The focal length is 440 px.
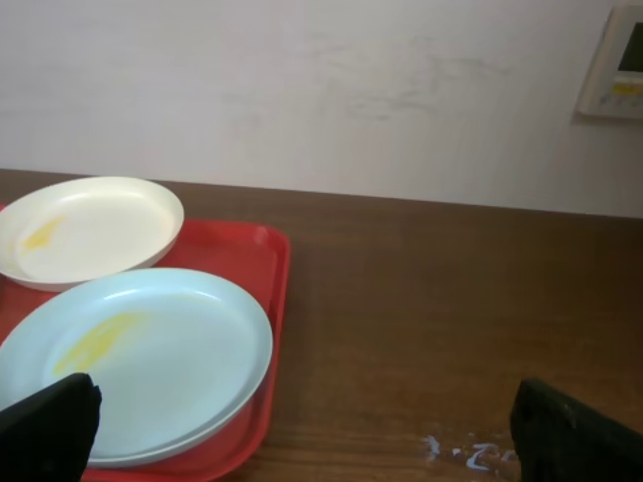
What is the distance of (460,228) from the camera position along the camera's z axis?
553 millimetres

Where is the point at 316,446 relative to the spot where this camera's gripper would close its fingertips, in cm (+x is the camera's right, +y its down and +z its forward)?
(0.1, 9.6, 18.0)

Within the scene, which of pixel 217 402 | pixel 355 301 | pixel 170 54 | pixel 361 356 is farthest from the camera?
pixel 170 54

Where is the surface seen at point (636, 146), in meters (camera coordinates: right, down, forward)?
(0.410, -0.123, 0.579)

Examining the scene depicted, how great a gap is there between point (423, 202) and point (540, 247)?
0.514ft

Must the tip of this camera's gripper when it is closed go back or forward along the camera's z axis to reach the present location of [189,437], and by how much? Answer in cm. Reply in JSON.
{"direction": "forward", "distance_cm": 16.7}

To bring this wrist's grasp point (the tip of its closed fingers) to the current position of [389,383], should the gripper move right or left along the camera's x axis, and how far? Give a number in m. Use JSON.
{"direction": "right", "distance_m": 0.054}

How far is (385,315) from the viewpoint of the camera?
15.48 inches

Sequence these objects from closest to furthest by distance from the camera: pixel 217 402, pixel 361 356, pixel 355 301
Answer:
pixel 217 402 → pixel 361 356 → pixel 355 301

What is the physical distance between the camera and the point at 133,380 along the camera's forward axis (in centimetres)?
29.8

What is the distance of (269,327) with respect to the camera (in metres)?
0.33

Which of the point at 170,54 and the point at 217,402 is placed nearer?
the point at 217,402

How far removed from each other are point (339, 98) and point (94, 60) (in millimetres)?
317

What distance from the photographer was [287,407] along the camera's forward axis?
298 mm

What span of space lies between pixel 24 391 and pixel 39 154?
453mm

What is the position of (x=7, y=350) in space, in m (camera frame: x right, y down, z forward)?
(-0.213, 0.074, 0.284)

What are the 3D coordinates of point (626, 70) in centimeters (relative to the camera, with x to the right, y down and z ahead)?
(36.5, -20.5, 53.1)

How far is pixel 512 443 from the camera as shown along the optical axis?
0.29m

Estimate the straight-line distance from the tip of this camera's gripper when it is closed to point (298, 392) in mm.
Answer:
228

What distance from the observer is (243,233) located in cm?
47.1

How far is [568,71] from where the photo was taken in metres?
0.54

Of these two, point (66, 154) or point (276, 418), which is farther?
point (66, 154)

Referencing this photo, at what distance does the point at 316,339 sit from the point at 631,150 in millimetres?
508

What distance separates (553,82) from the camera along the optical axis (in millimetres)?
541

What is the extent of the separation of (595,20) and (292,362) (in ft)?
1.68

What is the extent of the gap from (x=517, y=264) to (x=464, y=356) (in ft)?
0.58

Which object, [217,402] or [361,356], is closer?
[217,402]
